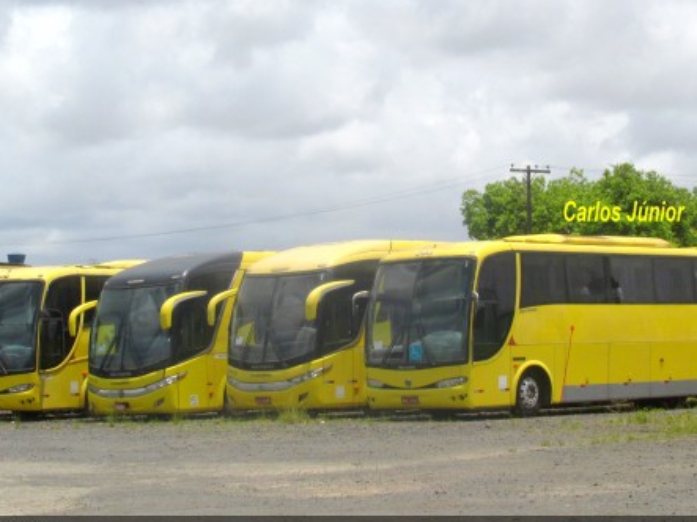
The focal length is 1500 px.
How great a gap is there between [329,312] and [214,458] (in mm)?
9330

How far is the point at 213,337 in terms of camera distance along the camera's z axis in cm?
3050

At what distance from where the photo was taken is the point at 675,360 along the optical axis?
103 ft

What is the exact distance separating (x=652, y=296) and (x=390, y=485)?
16781mm

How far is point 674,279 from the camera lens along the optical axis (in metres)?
31.8

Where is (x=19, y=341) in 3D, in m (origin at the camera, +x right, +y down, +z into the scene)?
(-7.13, 1.76, 32.41)

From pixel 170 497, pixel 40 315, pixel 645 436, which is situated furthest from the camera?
pixel 40 315

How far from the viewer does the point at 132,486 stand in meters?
16.1

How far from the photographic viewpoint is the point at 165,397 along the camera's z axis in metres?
29.7

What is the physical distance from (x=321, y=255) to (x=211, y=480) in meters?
13.6

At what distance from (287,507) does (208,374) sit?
16.7 m

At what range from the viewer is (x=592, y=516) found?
1248 cm

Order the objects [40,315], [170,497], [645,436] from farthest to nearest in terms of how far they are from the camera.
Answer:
1. [40,315]
2. [645,436]
3. [170,497]

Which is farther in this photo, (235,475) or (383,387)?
(383,387)

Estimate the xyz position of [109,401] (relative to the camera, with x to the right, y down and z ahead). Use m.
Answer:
(-4.85, 2.85, 30.31)

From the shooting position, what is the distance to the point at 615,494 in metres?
13.9

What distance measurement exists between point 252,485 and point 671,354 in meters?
17.3

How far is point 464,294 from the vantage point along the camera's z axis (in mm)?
26674

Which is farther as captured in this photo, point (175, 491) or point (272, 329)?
point (272, 329)

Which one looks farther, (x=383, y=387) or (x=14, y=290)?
(x=14, y=290)

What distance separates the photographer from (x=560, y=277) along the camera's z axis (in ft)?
94.4

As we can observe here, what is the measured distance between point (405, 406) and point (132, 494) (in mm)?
12041

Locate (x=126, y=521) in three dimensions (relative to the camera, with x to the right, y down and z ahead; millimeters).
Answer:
(-1937, 2274, 13055)
